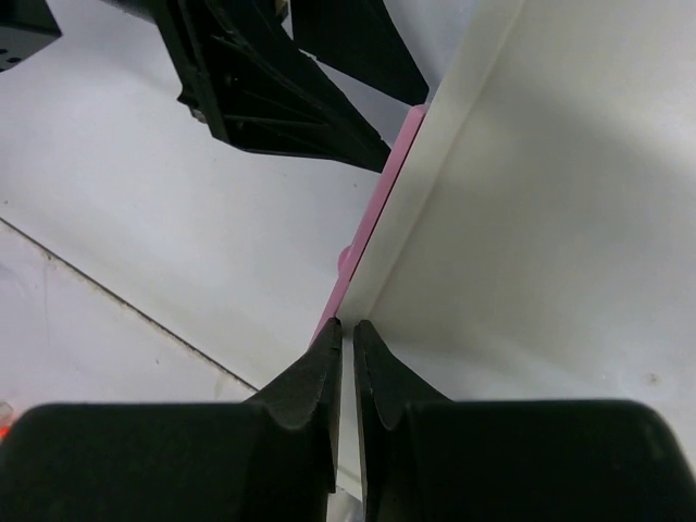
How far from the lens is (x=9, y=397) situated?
24.81 inches

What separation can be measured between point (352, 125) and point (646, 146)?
0.115 metres

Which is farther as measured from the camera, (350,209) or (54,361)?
(54,361)

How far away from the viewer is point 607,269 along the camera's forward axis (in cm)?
10.8

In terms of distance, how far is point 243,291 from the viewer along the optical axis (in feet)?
1.241

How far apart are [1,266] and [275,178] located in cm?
41.0

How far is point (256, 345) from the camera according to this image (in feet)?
1.310

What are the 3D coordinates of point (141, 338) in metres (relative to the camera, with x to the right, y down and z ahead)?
(-0.229, 0.077, 0.455)

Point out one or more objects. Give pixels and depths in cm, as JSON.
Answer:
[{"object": "pink drawer", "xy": [370, 223], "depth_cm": 12.8}]

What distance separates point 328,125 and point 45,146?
357 millimetres

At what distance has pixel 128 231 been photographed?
1.321ft

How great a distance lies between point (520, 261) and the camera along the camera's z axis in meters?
0.115

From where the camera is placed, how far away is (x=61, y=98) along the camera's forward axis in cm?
36.9

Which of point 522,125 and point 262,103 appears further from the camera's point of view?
point 262,103

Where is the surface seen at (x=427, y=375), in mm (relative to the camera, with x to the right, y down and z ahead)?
(23, 35, 138)

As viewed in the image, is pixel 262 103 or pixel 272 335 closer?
pixel 262 103

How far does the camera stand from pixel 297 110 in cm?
18.7

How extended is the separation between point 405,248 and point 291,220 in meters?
0.217
